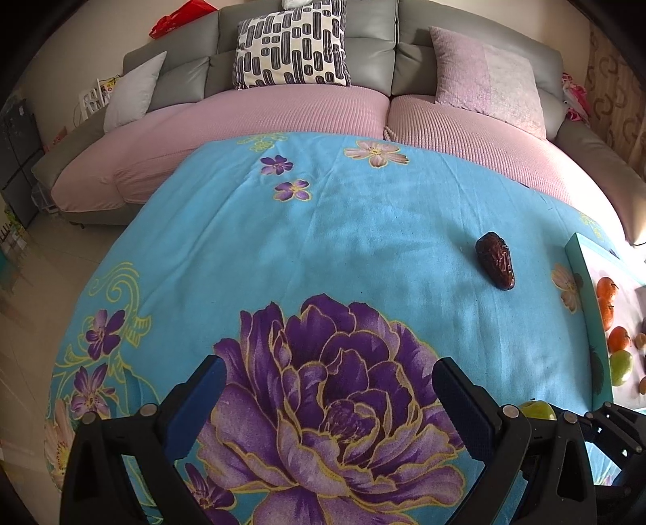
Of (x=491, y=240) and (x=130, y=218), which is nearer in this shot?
(x=491, y=240)

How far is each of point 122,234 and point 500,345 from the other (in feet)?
1.323

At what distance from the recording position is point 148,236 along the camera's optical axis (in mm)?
213

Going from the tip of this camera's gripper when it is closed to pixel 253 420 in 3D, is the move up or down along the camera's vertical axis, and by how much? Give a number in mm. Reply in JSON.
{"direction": "down", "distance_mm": 48}

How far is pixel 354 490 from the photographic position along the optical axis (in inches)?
4.24

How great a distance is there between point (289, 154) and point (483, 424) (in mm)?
340

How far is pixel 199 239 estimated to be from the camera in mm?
211

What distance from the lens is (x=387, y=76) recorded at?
0.637 meters

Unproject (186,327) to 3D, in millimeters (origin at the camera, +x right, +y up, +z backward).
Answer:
(-105, -32, -161)

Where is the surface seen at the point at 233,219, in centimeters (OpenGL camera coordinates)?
(-9.3, 6.5, -22.7)

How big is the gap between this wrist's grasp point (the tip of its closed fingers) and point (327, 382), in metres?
0.030

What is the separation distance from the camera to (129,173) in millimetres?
479

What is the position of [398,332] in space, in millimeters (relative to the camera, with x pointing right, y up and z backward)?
(50, -33, -166)

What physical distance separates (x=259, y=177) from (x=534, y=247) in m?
0.341

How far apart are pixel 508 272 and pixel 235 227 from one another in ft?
0.843

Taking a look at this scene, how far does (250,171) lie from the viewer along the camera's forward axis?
0.275 m

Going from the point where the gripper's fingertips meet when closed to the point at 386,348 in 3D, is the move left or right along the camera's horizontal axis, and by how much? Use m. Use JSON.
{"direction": "right", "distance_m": 0.040}

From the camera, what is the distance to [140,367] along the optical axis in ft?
0.459

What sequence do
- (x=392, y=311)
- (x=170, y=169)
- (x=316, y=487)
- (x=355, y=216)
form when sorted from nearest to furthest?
(x=316, y=487)
(x=392, y=311)
(x=355, y=216)
(x=170, y=169)

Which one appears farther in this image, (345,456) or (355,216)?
(355,216)

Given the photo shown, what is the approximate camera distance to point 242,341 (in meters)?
0.159

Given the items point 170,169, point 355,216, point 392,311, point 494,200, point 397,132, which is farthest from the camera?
point 170,169

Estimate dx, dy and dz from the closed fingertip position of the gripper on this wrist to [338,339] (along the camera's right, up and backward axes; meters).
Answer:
(0.008, -0.001, -0.031)

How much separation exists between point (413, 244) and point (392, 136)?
0.331 m

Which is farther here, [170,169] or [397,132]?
[170,169]

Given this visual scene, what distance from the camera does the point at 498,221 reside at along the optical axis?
237 mm

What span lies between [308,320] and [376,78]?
912 mm
